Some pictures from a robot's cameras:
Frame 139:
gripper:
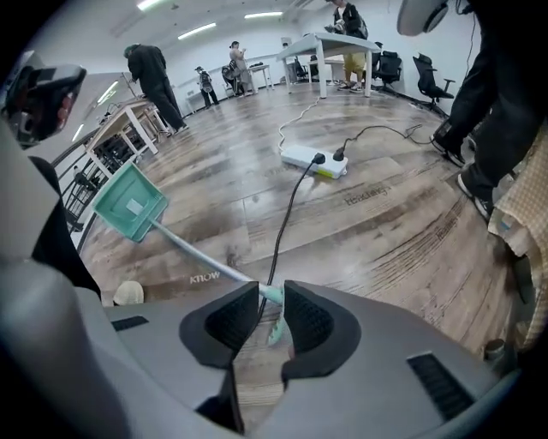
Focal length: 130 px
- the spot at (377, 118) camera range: 623 mm.
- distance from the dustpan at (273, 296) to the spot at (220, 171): 507 mm.
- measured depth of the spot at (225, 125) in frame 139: 992 mm.
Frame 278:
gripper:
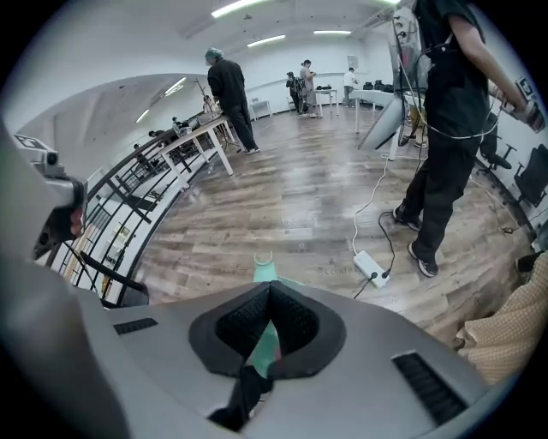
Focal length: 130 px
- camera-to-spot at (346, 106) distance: 3949 mm.
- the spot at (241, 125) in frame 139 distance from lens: 871 mm.
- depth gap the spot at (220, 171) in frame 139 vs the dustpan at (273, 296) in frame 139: 332 mm.
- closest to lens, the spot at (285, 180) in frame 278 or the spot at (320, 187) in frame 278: The spot at (320, 187) in frame 278.
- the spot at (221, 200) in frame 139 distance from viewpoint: 401 mm.
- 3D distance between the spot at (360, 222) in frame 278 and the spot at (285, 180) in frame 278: 840 mm.
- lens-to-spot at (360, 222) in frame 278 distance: 819 mm.
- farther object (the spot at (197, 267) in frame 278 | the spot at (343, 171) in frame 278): The spot at (343, 171) in frame 278.
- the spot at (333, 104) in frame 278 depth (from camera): 4435 mm.
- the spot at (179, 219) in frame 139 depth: 394 mm.
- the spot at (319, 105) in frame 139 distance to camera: 920 mm.
